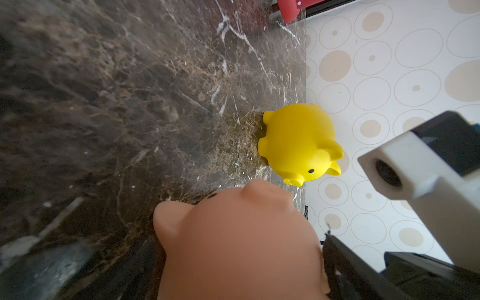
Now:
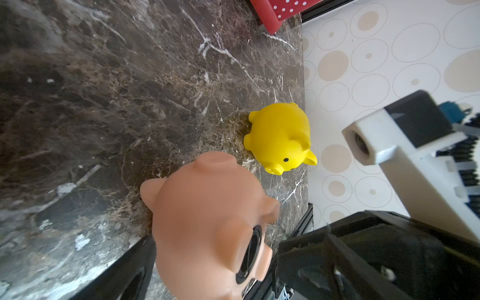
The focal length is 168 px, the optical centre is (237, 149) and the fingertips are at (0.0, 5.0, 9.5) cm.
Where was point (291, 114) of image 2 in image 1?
[318, 118]
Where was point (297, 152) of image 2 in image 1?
[324, 163]
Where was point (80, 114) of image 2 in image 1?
[47, 113]
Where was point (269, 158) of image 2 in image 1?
[291, 168]
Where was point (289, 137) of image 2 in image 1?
[318, 145]
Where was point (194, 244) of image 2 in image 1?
out of view
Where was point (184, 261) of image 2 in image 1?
out of view
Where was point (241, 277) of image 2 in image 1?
out of view
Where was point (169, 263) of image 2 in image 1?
out of view
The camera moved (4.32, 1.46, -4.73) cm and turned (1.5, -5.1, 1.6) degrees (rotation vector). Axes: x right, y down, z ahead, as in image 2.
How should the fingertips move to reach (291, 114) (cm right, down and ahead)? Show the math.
In image 1: (318, 118)
Lens distortion: small
With the camera's turn undone = (318, 118) rotated by (-1.5, 5.1, -1.6) degrees = (336, 119)
Parallax in x = 336 - 291 = 45 px
Pixels from centre = 336 - 237 = 99 px
Depth = (focal length · move right - pixels from centre · move ahead) / parallax = (168 · 4.32 - 99 · (-4.73)) / 45 = (725.76 - (-468.27)) / 45 = 1194.03 / 45 = 26.5 cm
Right of the camera ≈ 8.5 cm
Down from the camera ≈ -5.2 cm
Offset = (right, down, depth) - fingertips = (8.5, -5.2, 26.5) - (0.0, 5.0, 9.5) = (8.5, -10.2, 17.0) cm
Between the fingers? no
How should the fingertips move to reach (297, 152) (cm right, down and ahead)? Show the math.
In image 1: (324, 163)
Lens distortion: small
With the camera's turn undone = (324, 163) rotated by (-1.5, 5.1, -1.6) degrees = (345, 166)
Parallax in x = 345 - 297 = 48 px
Pixels from centre = 345 - 237 = 108 px
Depth = (focal length · move right - pixels from centre · move ahead) / parallax = (168 · 4.32 - 108 · (-4.73)) / 48 = (725.76 - (-510.84)) / 48 = 1236.6 / 48 = 25.8 cm
Right of the camera = (x - centre x) · depth / focal length = (297 - 237) · 25.8 / 168 = 9.2 cm
Down from the camera = (y - centre y) · depth / focal length = (152 - 149) · 25.8 / 168 = 0.5 cm
Offset = (right, down, depth) - fingertips = (9.2, 0.5, 25.8) - (0.0, 5.0, 9.5) = (9.2, -4.5, 16.3) cm
Between the fingers? no
